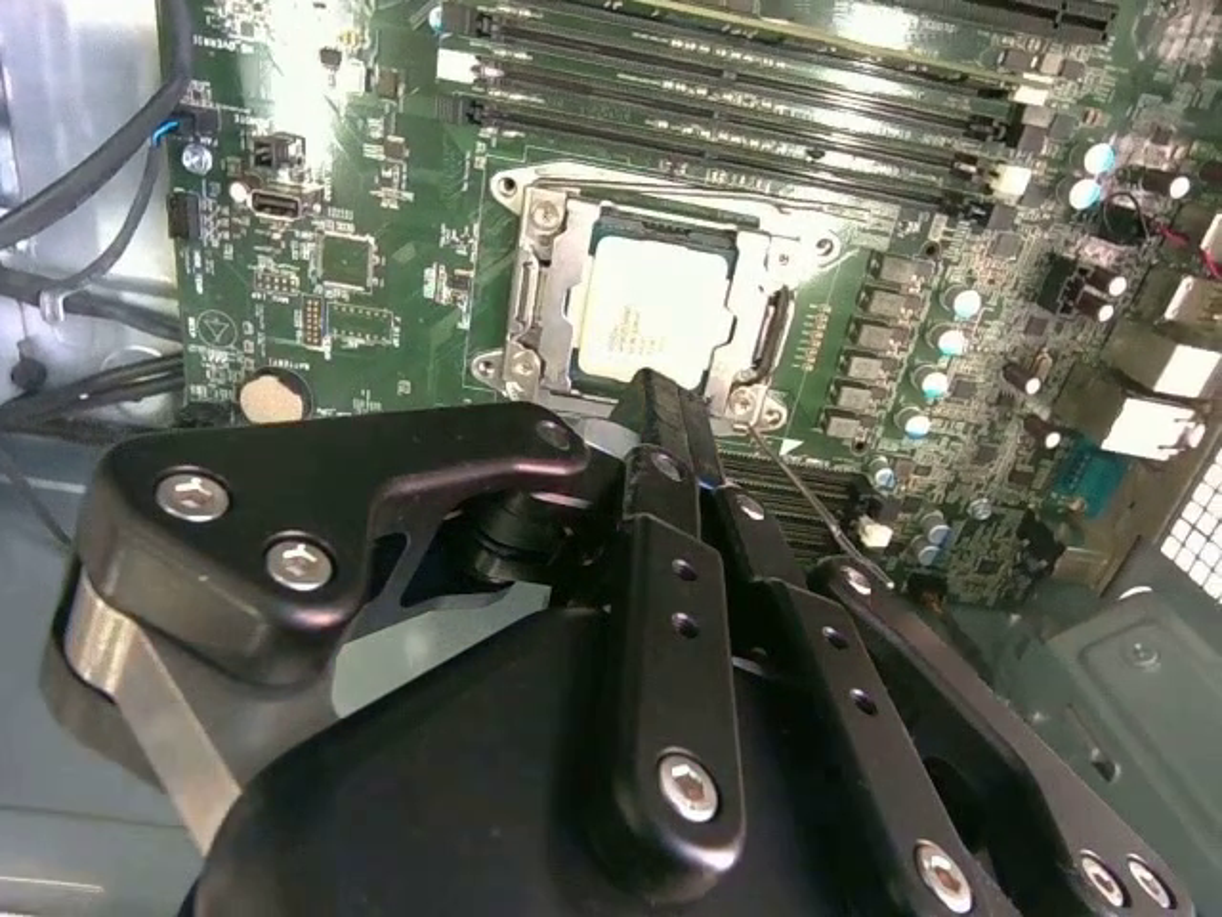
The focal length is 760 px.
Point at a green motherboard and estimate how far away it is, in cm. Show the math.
Location: (871, 220)
Endpoints: (182, 301), (1154, 301)
Span in the image = 1154 - 182 = 972 px
Actual span ~ 29.9 cm
Distance from the camera = focal length * actual span / span in the image = 760 * 29.9 / 972 = 23.4 cm
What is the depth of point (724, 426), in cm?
25.1
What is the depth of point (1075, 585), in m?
0.253
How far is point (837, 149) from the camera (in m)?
0.212
